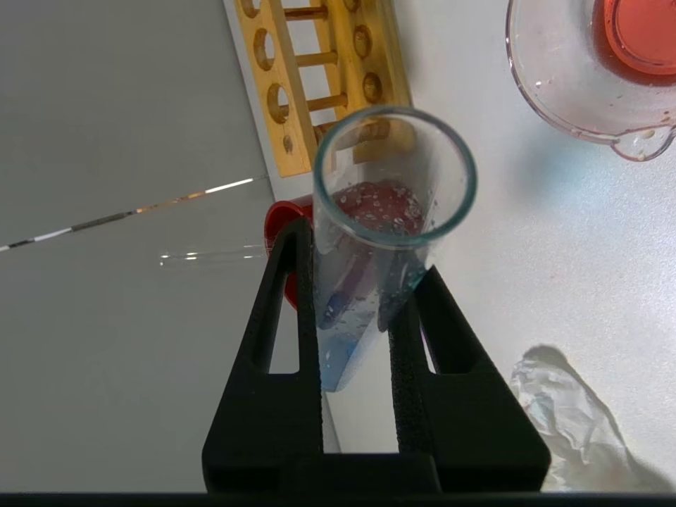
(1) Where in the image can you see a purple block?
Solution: Not in this picture
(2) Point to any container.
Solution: x=554, y=105
